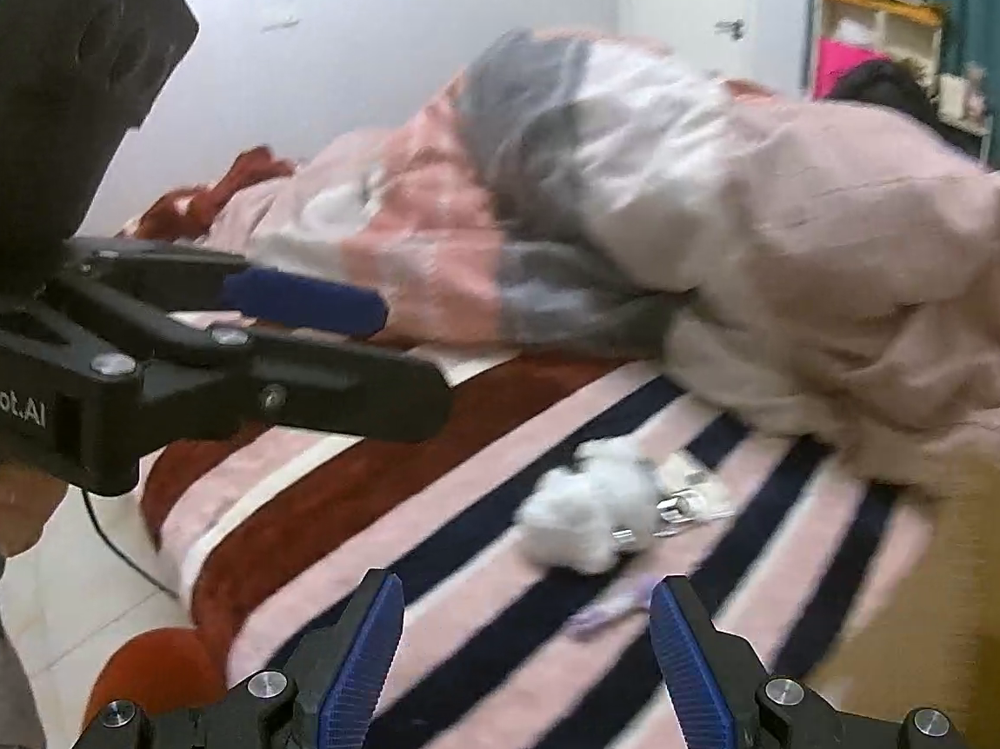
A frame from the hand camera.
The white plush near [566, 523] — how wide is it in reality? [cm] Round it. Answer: 6
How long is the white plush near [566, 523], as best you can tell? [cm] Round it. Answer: 9
